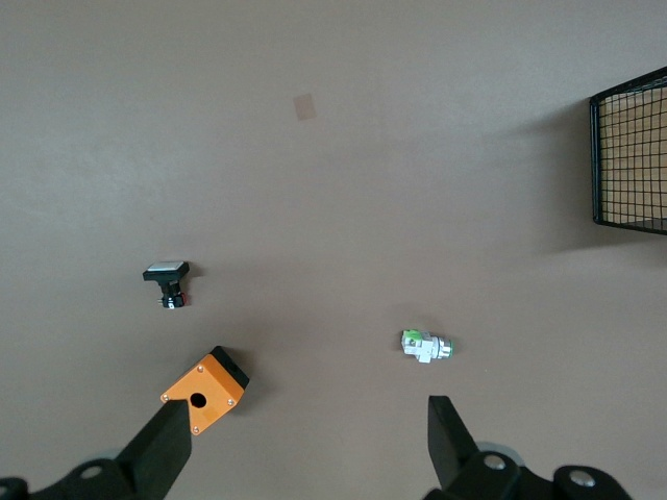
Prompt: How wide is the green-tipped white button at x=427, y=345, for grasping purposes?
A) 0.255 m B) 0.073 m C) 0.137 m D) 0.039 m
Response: D)

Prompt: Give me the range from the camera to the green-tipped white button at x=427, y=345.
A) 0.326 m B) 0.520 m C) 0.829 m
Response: B)

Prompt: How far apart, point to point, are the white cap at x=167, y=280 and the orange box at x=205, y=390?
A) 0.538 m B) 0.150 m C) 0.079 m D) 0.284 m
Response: B)

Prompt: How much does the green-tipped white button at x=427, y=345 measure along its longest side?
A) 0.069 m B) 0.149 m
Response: A)

